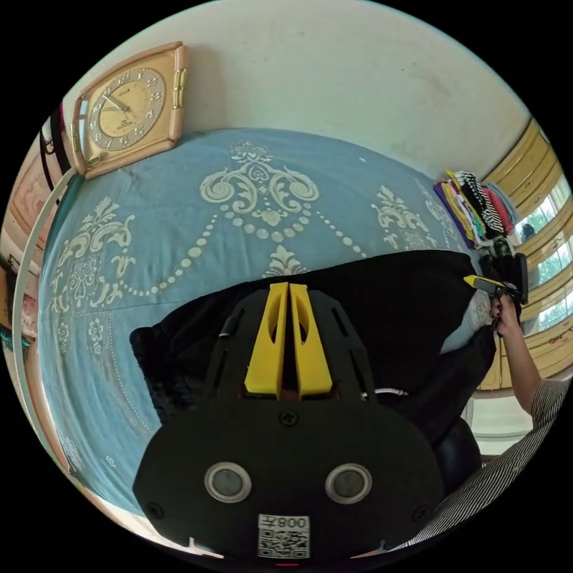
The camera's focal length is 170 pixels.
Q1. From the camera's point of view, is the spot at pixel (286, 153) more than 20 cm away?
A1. Yes.

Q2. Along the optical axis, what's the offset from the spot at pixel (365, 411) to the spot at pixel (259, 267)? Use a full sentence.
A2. Subtracting the depth of the spot at pixel (365, 411) from that of the spot at pixel (259, 267) gives 16.6 cm.

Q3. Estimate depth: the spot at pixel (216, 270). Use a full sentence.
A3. Along the camera's viewing axis, the spot at pixel (216, 270) is 19.9 cm out.

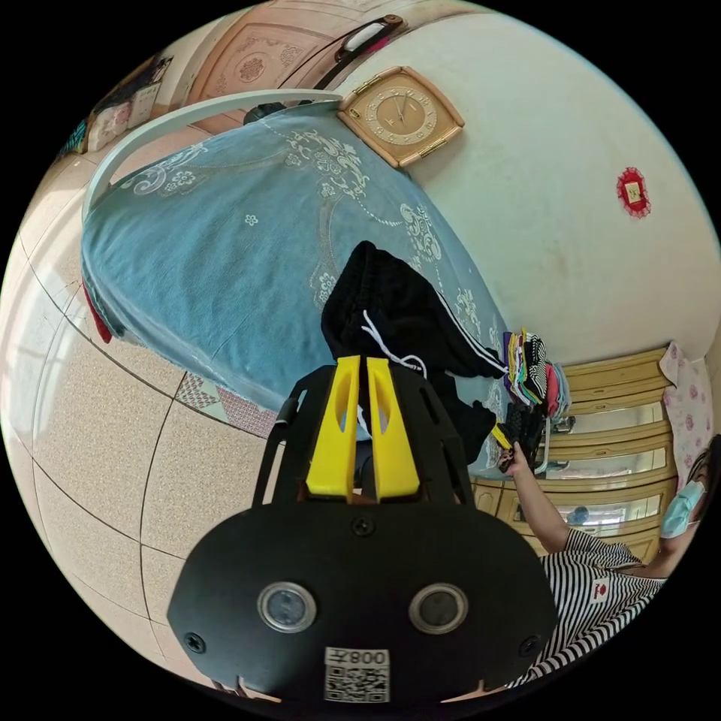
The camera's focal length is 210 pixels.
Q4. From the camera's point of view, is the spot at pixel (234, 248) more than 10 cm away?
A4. Yes.

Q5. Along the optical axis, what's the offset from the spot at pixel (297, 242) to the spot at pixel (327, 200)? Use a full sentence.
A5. Subtracting the depth of the spot at pixel (297, 242) from that of the spot at pixel (327, 200) gives 5.0 cm.

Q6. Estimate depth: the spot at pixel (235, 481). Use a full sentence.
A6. Along the camera's viewing axis, the spot at pixel (235, 481) is 56.7 cm out.

